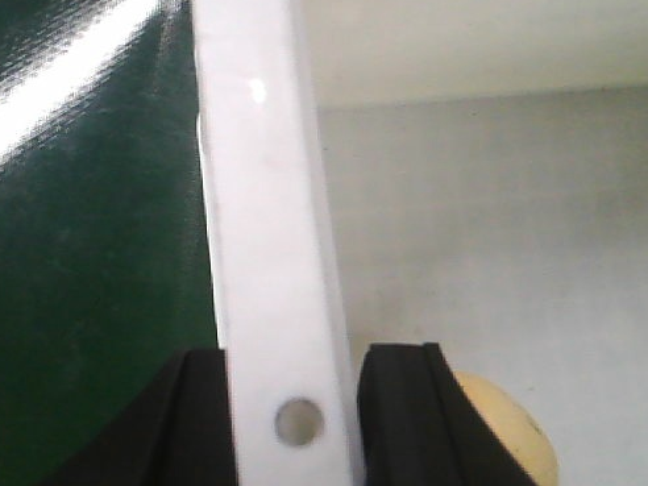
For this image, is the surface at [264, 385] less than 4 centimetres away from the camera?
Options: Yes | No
No
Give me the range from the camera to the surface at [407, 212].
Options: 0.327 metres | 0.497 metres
0.327 metres
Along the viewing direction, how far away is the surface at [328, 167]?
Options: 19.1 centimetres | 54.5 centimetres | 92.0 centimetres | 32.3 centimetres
32.3 centimetres
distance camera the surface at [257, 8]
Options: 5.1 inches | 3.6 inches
3.6 inches
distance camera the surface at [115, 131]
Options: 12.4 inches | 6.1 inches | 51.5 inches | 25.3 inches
12.4 inches
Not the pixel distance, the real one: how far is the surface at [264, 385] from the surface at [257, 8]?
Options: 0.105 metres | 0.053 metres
0.053 metres
